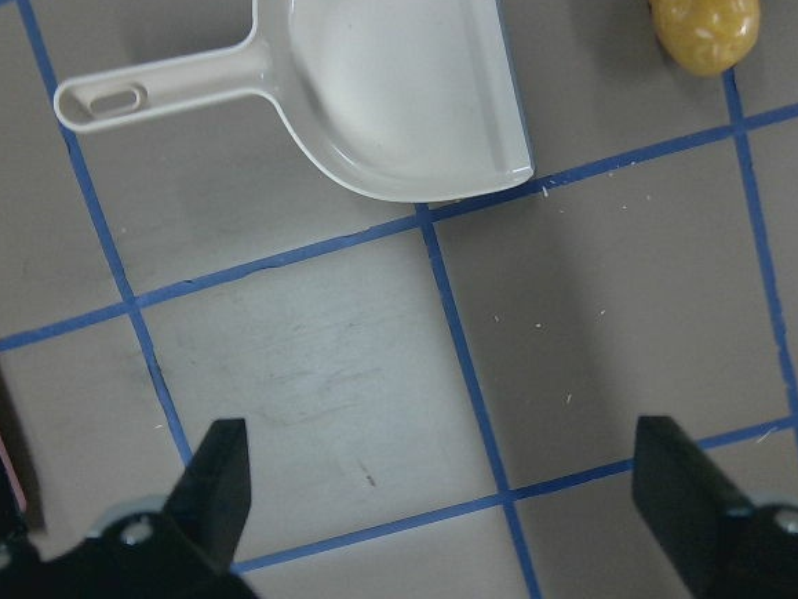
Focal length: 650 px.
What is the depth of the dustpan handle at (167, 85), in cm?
39.2
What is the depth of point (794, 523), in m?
0.096
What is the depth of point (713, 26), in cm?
40.7
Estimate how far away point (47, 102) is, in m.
0.479
